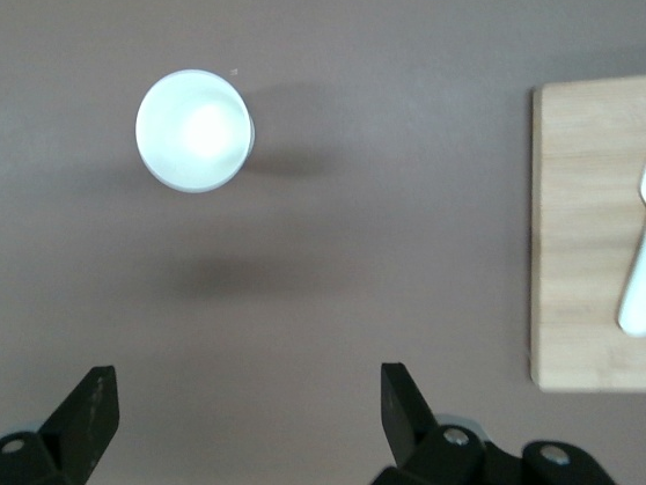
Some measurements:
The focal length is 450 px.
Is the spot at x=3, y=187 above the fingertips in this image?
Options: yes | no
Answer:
yes
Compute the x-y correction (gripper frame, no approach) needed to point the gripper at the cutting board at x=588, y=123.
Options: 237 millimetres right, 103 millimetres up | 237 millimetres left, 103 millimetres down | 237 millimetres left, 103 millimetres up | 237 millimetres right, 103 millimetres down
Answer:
237 millimetres right, 103 millimetres up
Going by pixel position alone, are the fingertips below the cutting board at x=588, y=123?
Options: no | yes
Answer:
yes
